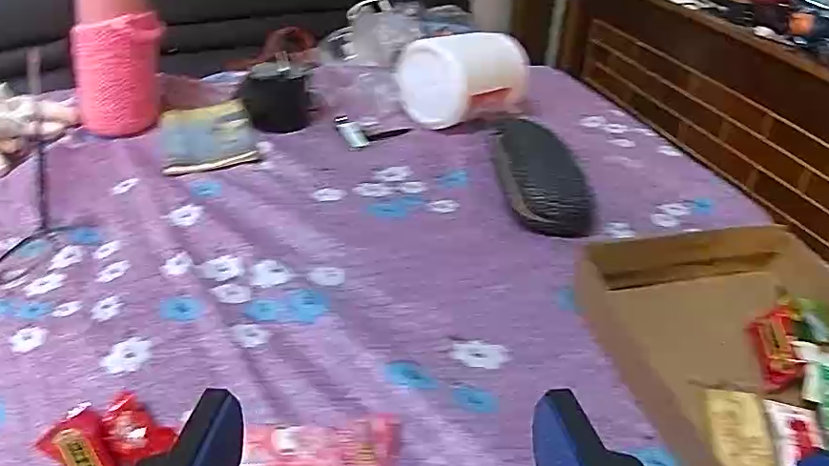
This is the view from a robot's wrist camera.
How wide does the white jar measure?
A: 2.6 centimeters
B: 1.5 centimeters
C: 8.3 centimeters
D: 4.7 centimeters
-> C
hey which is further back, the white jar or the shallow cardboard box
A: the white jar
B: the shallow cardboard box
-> A
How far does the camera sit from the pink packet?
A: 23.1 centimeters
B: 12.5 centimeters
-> A
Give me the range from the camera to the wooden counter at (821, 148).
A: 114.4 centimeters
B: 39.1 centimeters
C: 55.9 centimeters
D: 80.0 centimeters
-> D
